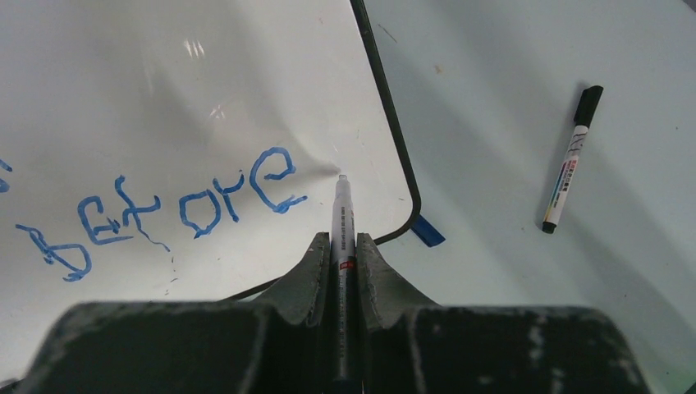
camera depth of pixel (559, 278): 29.0 cm.
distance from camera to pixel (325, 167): 22.3 cm.
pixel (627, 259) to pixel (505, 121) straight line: 15.4 cm.
